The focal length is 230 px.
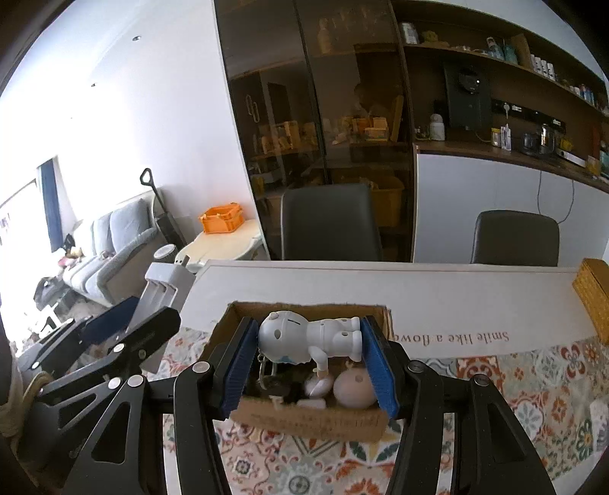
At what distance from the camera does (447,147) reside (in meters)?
0.772

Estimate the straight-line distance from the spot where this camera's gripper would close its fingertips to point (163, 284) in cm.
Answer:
10.8

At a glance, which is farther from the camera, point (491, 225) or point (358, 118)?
point (358, 118)

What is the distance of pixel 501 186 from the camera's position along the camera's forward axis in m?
0.717

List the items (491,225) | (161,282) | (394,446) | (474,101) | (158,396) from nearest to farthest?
(158,396)
(161,282)
(394,446)
(491,225)
(474,101)

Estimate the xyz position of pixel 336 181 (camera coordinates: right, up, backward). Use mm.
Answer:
(143, 409, -1129)

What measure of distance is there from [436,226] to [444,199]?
131mm

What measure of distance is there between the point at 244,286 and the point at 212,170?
1.338 m

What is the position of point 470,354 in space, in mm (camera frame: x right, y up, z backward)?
(302, -171, -335)

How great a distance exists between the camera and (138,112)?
1.387 meters

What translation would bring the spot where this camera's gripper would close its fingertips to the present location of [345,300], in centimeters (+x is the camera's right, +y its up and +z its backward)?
(8.3, -5.1, -39.2)

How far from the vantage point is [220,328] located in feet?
1.009

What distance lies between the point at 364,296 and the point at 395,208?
30.61 inches

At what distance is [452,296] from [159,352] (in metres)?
0.549

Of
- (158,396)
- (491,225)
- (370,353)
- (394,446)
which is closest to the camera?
(158,396)

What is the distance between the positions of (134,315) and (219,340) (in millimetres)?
173

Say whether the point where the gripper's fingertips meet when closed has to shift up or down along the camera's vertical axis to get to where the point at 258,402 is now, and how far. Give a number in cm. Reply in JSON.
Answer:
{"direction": "down", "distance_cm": 10.7}

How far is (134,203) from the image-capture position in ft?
5.819

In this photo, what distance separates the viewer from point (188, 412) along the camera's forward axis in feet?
0.166

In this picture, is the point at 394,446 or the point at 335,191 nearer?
the point at 394,446

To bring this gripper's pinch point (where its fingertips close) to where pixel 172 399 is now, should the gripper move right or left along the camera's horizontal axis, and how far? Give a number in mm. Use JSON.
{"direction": "left", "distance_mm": 47}

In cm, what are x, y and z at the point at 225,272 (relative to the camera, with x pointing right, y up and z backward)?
(-25.5, -3.2, -70.0)

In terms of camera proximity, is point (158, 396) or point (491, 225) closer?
point (158, 396)

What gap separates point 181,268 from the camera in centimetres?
14.6

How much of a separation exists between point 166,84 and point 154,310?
209.1cm

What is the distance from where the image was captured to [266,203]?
50.46 inches

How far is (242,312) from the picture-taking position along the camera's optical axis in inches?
13.62
